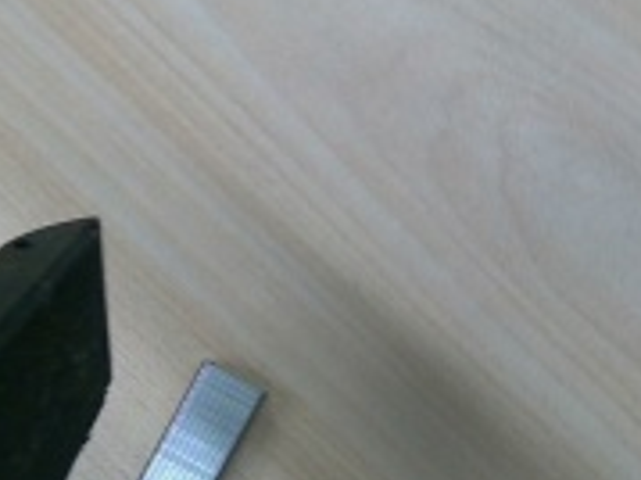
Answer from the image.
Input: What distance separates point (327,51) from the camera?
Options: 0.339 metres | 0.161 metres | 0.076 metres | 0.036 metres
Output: 0.161 metres
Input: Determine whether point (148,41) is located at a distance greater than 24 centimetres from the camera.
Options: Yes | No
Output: No
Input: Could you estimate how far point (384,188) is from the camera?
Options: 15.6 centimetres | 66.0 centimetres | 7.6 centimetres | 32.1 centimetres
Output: 15.6 centimetres
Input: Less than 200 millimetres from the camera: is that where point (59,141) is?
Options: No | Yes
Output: Yes
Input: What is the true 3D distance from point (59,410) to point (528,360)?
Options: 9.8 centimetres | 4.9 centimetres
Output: 9.8 centimetres
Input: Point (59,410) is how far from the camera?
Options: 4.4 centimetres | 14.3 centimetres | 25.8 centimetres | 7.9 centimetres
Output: 7.9 centimetres
